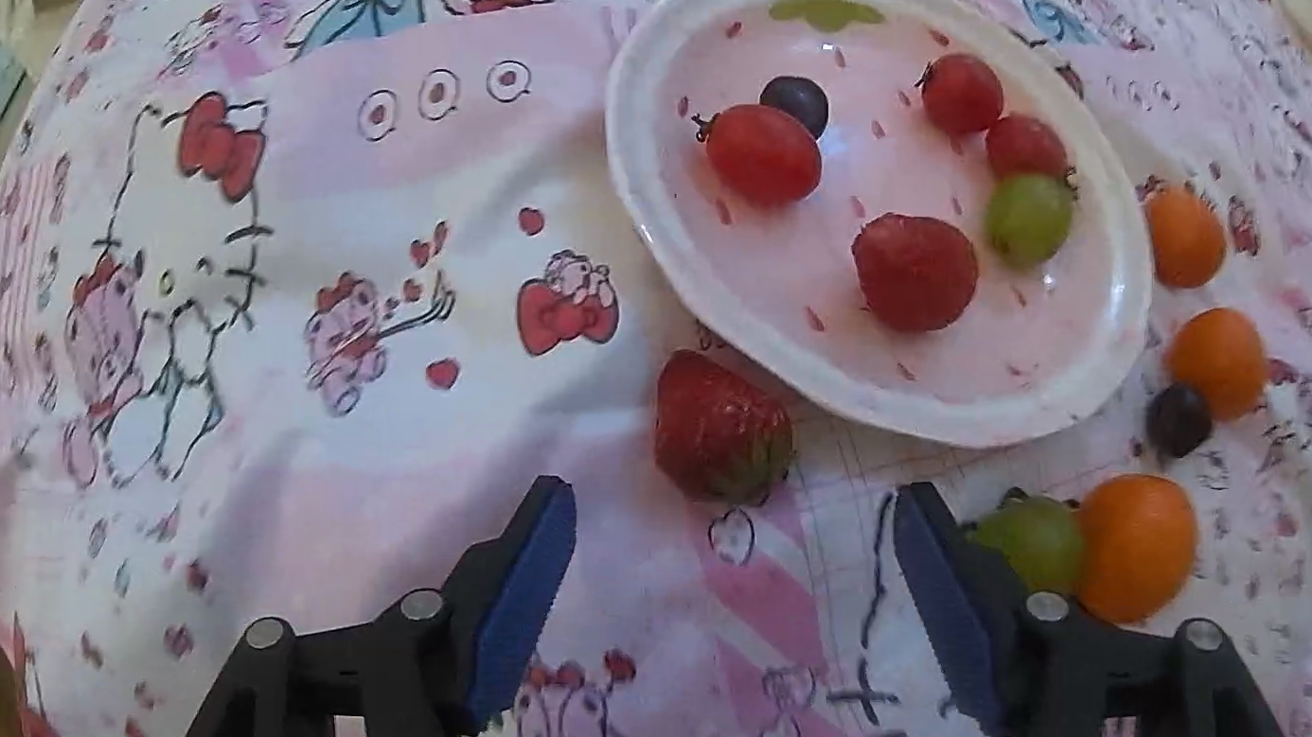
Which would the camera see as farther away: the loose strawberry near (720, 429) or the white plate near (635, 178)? the white plate
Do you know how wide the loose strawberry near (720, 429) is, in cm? 3.3 cm
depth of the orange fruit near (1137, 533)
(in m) 0.120 m
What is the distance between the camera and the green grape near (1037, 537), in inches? 5.1 in
